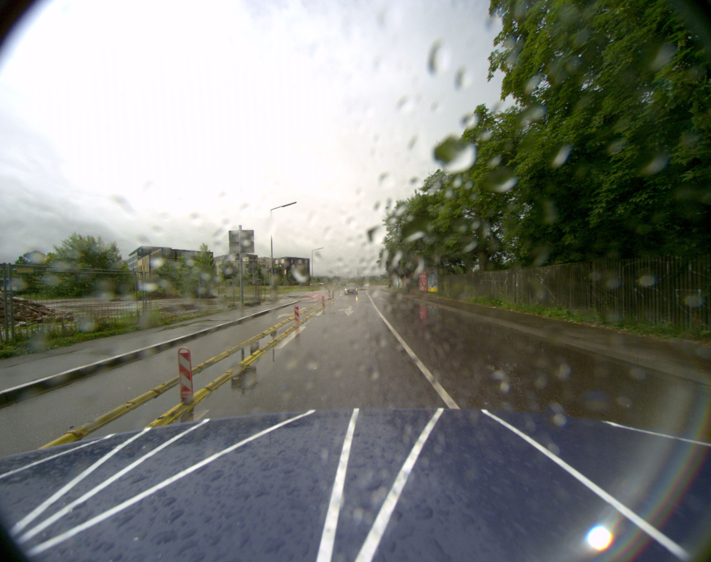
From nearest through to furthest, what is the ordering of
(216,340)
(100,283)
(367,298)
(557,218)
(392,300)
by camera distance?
(557,218) < (216,340) < (392,300) < (367,298) < (100,283)

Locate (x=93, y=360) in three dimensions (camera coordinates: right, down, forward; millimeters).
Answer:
(-5896, 1721, 5593)

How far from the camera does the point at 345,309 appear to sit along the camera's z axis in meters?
15.6

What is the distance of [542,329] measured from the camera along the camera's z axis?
7.84m

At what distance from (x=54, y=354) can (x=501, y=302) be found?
15.2 m

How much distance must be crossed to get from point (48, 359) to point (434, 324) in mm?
10685

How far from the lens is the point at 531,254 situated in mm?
8548

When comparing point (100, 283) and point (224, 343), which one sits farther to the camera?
point (100, 283)

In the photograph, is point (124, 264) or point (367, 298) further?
point (124, 264)

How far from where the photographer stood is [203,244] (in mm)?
28677

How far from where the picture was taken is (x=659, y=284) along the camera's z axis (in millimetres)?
6373

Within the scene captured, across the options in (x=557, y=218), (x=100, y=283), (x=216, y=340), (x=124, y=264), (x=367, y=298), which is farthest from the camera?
(x=124, y=264)

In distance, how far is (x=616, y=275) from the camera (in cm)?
740

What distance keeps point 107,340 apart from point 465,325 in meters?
18.4

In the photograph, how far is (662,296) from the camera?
634cm

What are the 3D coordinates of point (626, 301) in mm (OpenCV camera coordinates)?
(7727, 522, 7147)

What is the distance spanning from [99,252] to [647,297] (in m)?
51.4

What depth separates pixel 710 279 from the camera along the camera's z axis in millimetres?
5449

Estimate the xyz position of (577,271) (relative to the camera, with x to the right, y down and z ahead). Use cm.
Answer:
(777, -43, 881)

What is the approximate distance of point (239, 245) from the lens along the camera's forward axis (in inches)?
613

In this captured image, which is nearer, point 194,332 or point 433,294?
point 194,332

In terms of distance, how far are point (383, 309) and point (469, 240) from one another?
7.90m

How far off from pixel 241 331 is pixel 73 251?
41.1 metres
